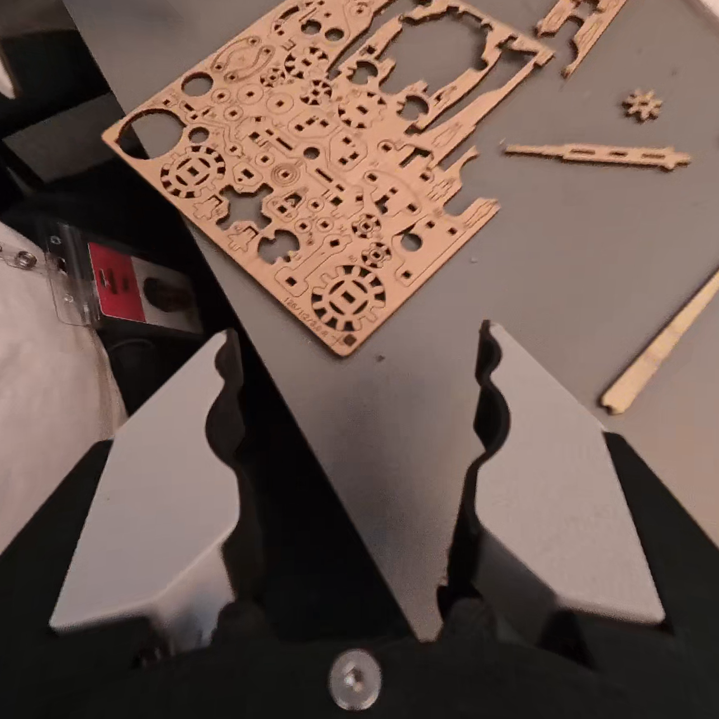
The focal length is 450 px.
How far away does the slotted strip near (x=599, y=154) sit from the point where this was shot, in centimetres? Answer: 20.3 centimetres.
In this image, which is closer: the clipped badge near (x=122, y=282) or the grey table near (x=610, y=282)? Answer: The grey table.
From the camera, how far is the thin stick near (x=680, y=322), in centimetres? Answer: 17.5 centimetres.
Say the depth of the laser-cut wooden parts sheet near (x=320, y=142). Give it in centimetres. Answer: 21.1 centimetres.
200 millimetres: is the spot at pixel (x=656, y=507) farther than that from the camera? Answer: No.
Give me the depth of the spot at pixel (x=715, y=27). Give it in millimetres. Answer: 230 millimetres.
